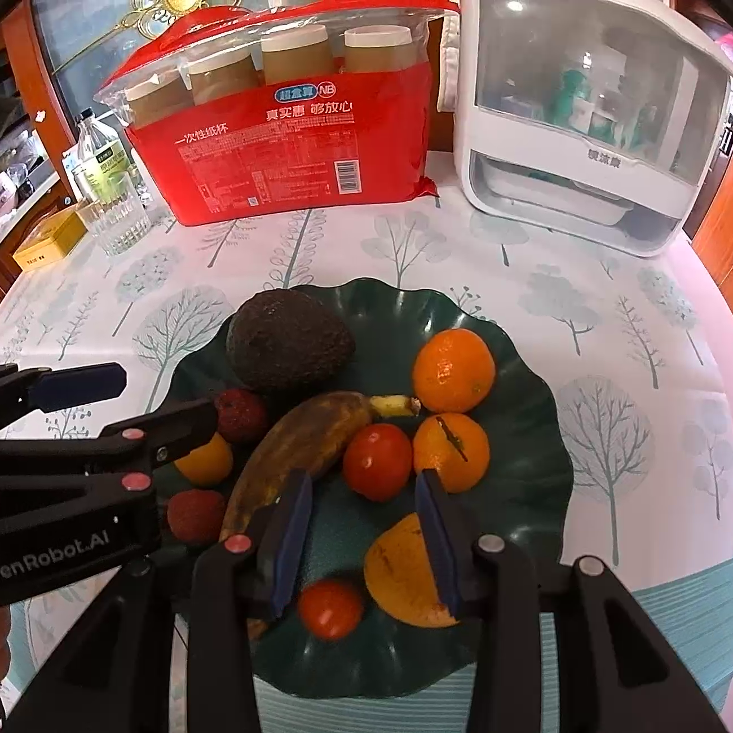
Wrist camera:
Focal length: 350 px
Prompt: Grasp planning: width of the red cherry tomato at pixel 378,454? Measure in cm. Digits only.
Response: 3.2

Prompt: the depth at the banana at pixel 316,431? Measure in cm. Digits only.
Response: 15.9

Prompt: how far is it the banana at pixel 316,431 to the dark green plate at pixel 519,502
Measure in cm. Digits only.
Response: 10.8

